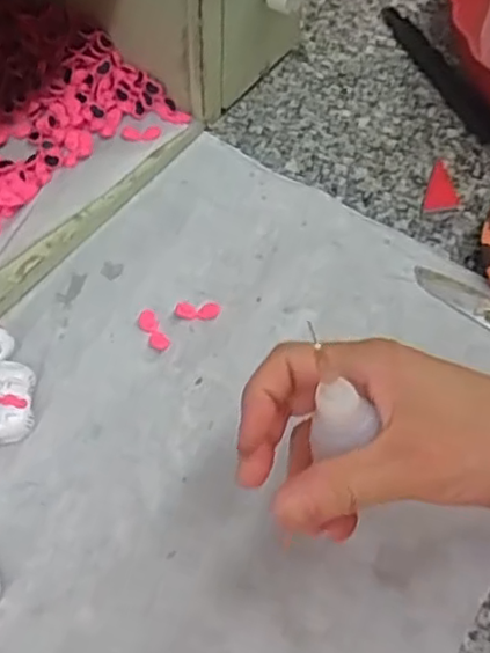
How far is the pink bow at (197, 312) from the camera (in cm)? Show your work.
Endpoints: (173, 310), (220, 311)
Actual span ≈ 2.6 cm
Span in pixels = √((220 − 173)² + (311 − 310)²) = 47 px
Focal length ≈ 720 px
Depth = focal length × actual span ÷ span in pixels = 720 × 2.6 ÷ 47 = 39.8 cm
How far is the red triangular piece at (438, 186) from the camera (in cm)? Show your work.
Endpoints: (440, 159), (440, 211)
Actual span ≈ 3.3 cm
Span in pixels = 211 − 159 = 52 px
Depth = focal length × actual span ÷ span in pixels = 720 × 3.3 ÷ 52 = 45.7 cm
